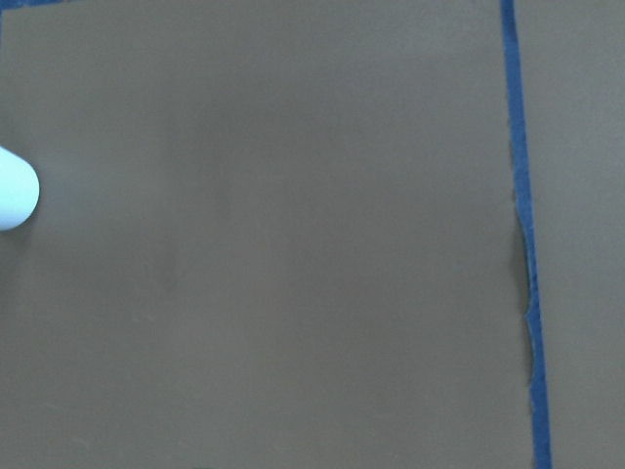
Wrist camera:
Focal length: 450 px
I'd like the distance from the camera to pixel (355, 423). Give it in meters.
0.29 m
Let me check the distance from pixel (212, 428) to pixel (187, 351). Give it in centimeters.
5 cm
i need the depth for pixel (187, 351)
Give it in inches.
12 in
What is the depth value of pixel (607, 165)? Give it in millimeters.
283 mm
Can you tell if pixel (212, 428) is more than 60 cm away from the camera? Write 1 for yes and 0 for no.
0
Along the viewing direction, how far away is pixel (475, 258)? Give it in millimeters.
288 mm
